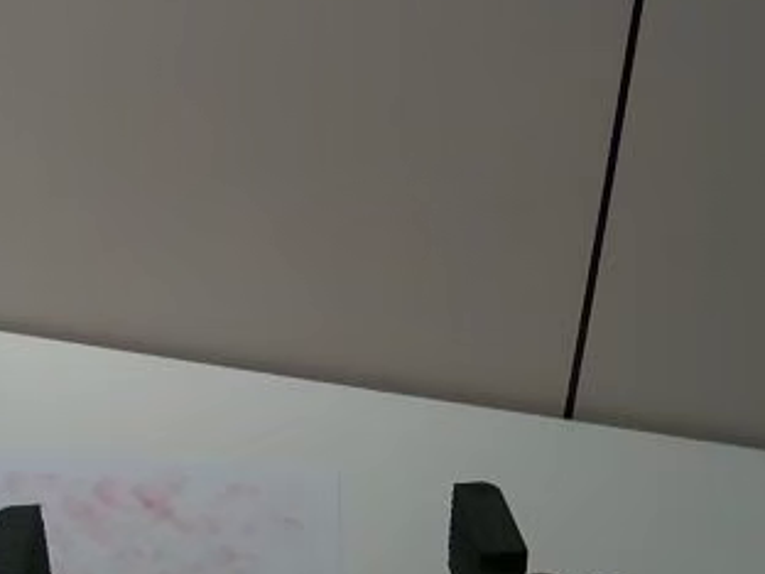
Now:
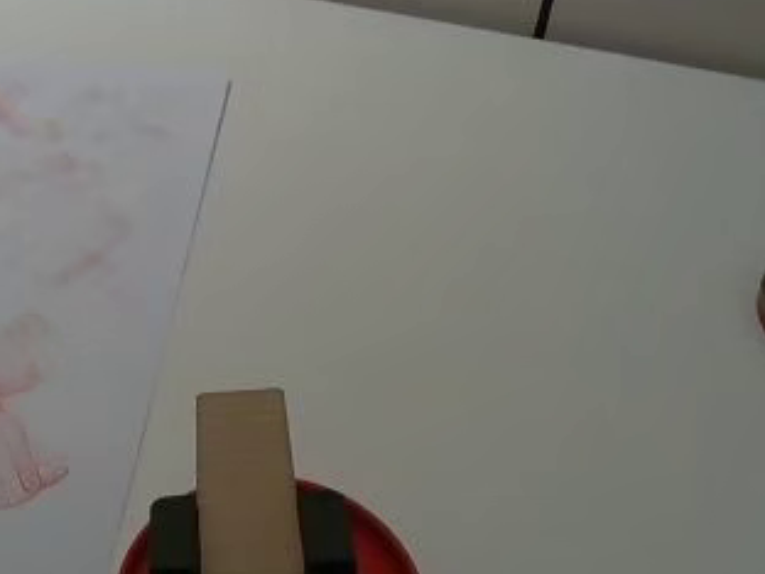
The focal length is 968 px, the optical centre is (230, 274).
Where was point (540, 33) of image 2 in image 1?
[569, 413]
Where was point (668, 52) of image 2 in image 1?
[670, 424]
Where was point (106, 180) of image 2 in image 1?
[262, 569]
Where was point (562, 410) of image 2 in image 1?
out of view
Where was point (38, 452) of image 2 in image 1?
out of view
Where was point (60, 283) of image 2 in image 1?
out of view
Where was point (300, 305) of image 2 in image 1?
out of view
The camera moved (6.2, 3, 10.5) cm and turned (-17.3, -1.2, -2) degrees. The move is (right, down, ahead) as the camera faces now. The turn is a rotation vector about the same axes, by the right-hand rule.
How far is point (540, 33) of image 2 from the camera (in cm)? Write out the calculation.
Same point in image 1: (569, 413)
Lens distortion: small
With the camera's turn undone = (569, 413) rotated by (17.3, 1.2, 2) degrees = (592, 131)
Disparity in y = 131 − 33 = 98 px
Pixels from centre = 131 − 274 = -143 px
Depth = (focal length × move down − pixels from centre × move ahead) / disparity = (968 × 3 − (-143) × 10.5) / 98 = (2904 − (-1501.5)) / 98 = 4405.5 / 98 = 45.0 cm
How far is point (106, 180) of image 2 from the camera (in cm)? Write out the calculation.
Same point in image 1: (262, 569)
Lens distortion: small
With the camera's turn undone = (262, 569) rotated by (17.3, 1.2, 2) degrees = (276, 269)
Disparity in x = 276 − 106 = 170 px
Pixels from centre = 276 − 230 = 46 px
Depth = (focal length × move right − pixels from centre × move ahead) / disparity = (968 × 6.2 − 46 × 10.5) / 170 = (6001.6 − 483) / 170 = 5518.6 / 170 = 32.5 cm
